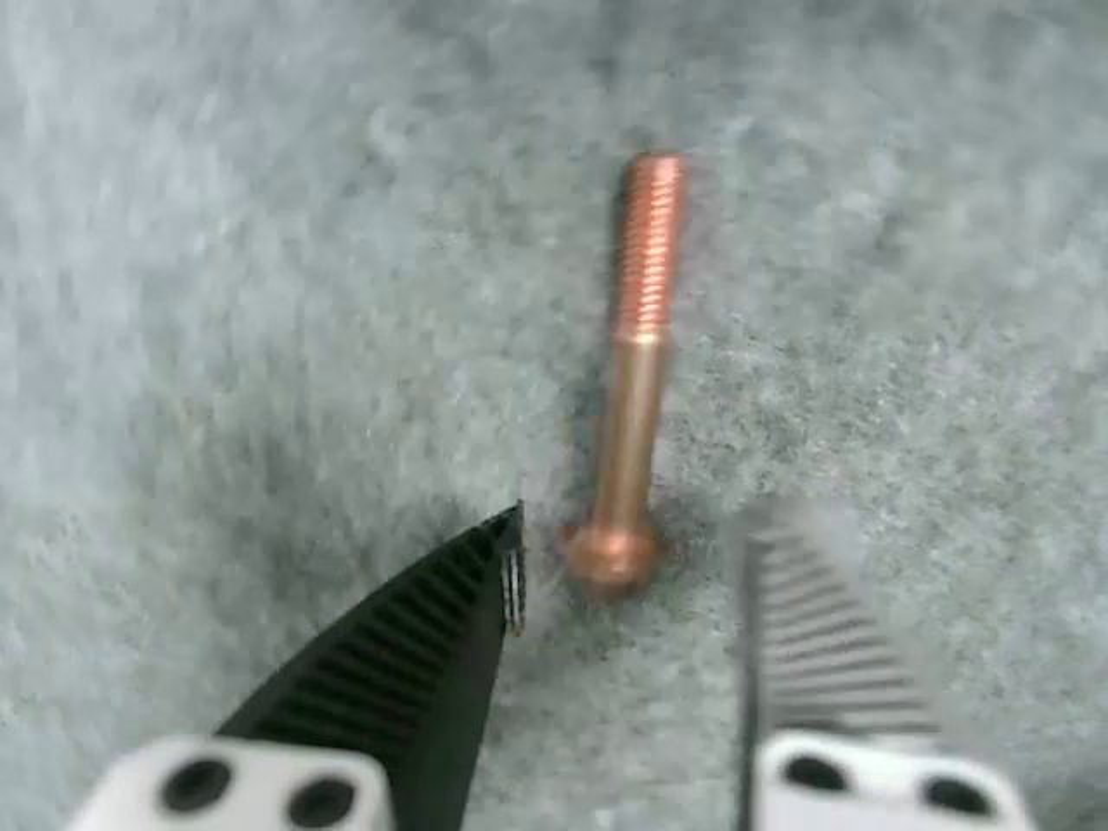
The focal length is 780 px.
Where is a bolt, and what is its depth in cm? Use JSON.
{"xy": [634, 373], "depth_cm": 13.3}
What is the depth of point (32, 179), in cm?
14.8
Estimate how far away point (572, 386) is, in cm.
14.3
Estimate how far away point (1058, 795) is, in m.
0.159
